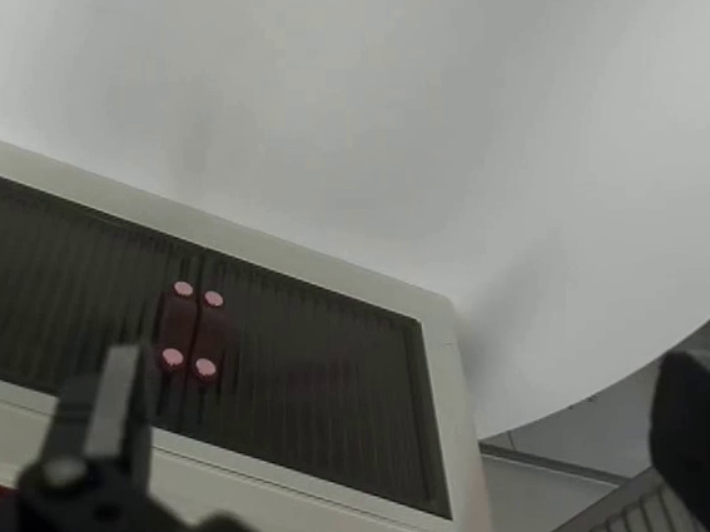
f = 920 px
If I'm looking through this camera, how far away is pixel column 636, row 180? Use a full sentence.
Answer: From where the picture was taken, pixel column 636, row 180 is about 74.7 cm away.
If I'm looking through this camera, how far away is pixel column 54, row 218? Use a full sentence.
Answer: From where the picture was taken, pixel column 54, row 218 is about 70.3 cm away.
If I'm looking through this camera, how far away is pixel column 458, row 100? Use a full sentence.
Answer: From where the picture was taken, pixel column 458, row 100 is about 70.7 cm away.
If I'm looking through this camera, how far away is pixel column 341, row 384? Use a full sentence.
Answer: From where the picture was taken, pixel column 341, row 384 is about 69.2 cm away.
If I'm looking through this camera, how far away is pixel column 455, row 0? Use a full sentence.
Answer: From where the picture was taken, pixel column 455, row 0 is about 66.2 cm away.
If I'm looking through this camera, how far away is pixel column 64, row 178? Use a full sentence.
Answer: From where the picture was taken, pixel column 64, row 178 is about 72.4 cm away.
